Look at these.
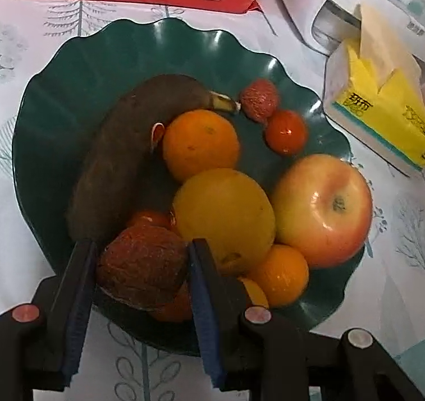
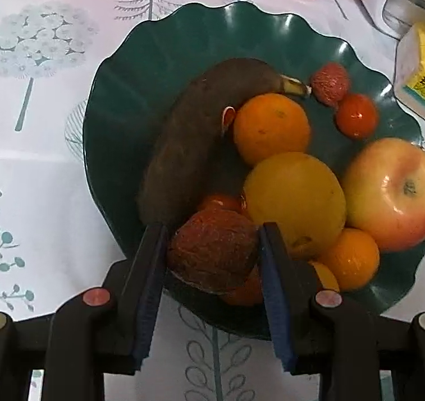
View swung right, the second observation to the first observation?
Yes.
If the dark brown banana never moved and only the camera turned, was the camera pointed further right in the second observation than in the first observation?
No.
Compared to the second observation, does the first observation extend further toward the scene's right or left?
Right.
